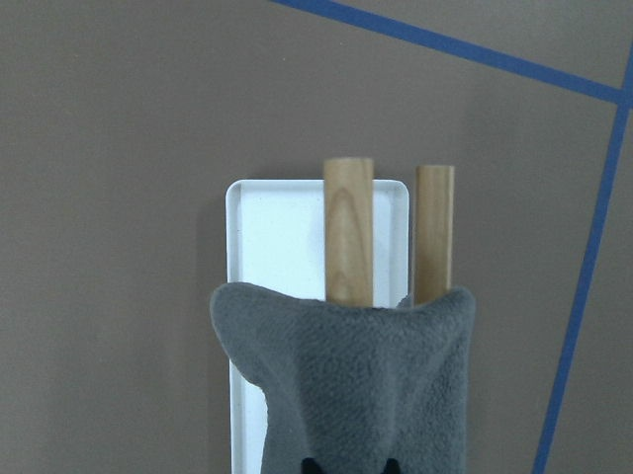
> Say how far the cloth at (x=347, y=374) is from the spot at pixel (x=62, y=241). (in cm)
20.2 centimetres
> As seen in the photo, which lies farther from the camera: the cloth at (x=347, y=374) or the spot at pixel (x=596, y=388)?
The spot at pixel (x=596, y=388)
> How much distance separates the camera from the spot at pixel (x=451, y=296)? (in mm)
151 millimetres
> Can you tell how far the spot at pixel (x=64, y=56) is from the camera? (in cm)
24.5 centimetres
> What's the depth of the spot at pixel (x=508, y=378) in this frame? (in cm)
31.7 centimetres
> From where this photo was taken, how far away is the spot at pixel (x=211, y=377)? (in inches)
10.9 inches
